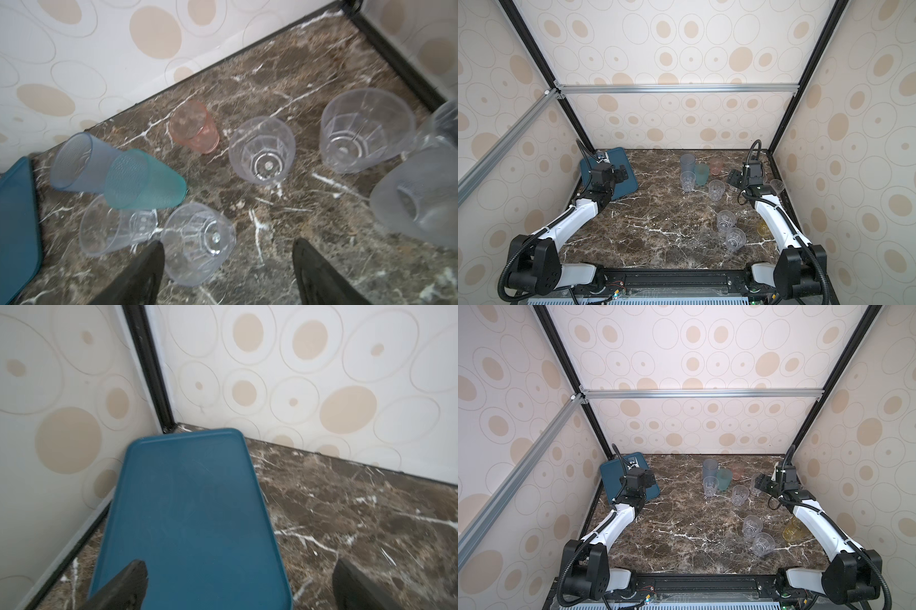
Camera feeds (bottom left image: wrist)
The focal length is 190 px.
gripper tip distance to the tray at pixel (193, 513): 10.4 inches
